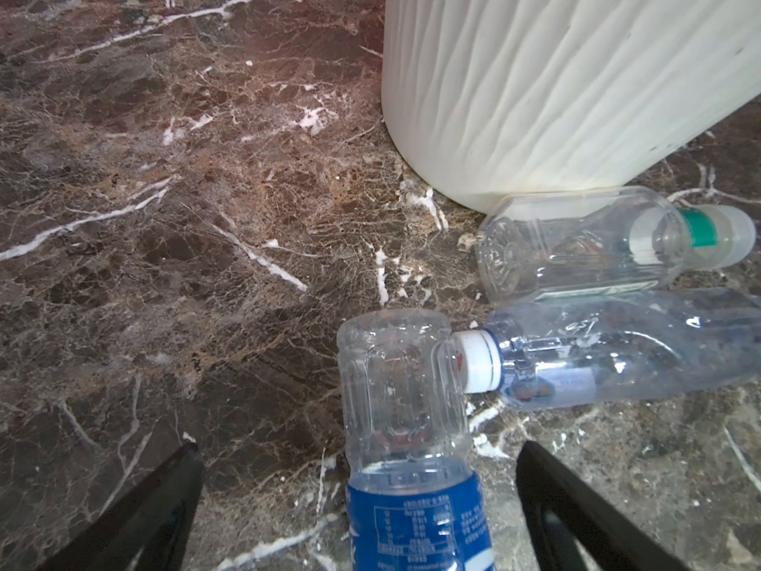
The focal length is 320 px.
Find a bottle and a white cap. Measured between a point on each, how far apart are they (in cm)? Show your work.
Bottle: pixel (605, 241), depth ≈ 18.0 cm
White cap: pixel (478, 361), depth ≈ 16.9 cm
Offset across the image ≈ 9.7 cm
Depth offset = 18.0 − 16.9 = 1.1 cm
Distance = √(offset across the image² + depth offset²) = √(9.7² + 1.1²) = 9.8 cm
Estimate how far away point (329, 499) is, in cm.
18.2
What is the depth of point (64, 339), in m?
0.206
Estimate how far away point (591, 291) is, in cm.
18.1
